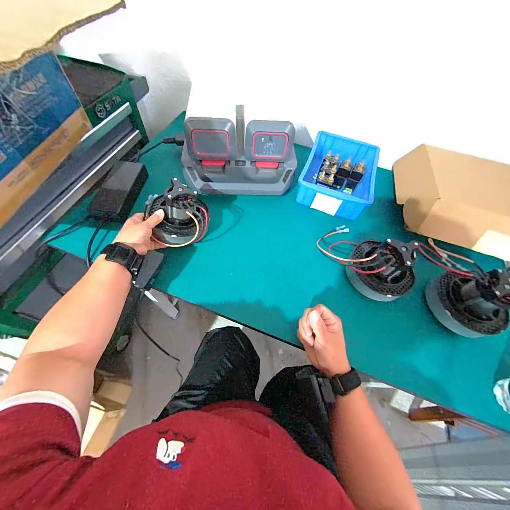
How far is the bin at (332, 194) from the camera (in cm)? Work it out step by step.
Edge pixels: (350, 138), (328, 214)
Real size ~ 21.6 cm
Apparent size = sqrt((350 - 328)**2 + (214 - 138)**2) = 79 px
Focal length ~ 220 px
Depth = focal length * real size / apparent size = 220 * 21.6 / 79 = 60.2 cm
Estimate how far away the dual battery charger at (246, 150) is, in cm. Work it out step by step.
Edge pixels: (181, 151), (295, 151)
Real size ~ 27.2 cm
Apparent size = 295 - 181 = 114 px
Depth = focal length * real size / apparent size = 220 * 27.2 / 114 = 52.5 cm
